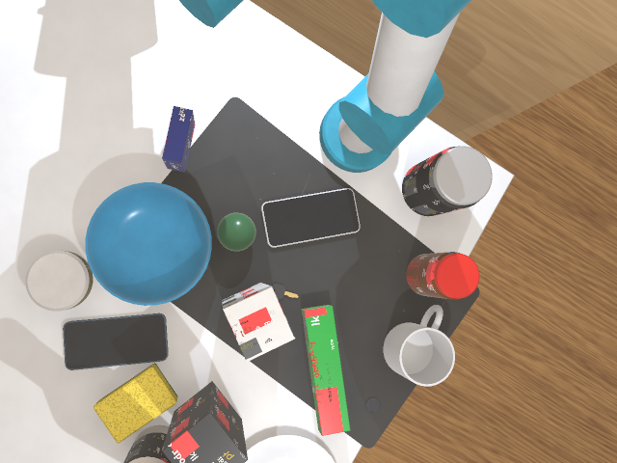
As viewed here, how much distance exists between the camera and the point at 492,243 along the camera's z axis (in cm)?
194.1

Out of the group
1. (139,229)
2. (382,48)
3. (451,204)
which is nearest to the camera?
(382,48)

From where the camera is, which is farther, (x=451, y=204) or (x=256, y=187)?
(x=256, y=187)

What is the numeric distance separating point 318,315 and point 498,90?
0.590 metres

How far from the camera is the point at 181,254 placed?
89.4cm

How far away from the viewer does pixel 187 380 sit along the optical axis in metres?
0.890

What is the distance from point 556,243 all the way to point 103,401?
5.236 feet

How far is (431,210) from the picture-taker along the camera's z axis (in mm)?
894

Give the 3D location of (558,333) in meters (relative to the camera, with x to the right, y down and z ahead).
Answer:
(0.814, 0.331, 1.956)

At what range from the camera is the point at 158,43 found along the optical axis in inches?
35.96

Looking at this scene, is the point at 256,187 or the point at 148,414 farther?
the point at 256,187

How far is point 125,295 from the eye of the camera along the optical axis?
2.781 feet

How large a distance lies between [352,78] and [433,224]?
0.870 feet

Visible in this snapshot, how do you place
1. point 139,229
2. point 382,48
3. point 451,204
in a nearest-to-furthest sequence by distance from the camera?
point 382,48 → point 451,204 → point 139,229

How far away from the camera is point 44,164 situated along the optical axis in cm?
87.8

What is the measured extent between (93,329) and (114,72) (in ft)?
1.249

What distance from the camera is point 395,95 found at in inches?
25.86

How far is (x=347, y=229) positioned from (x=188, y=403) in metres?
0.348

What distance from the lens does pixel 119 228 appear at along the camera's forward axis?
879mm

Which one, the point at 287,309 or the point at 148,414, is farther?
the point at 287,309

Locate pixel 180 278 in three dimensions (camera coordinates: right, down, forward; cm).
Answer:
(-18.7, 6.8, 88.1)

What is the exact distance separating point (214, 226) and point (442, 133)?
1.290 ft

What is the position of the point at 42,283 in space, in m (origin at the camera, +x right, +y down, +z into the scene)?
(-0.369, 0.072, 0.835)
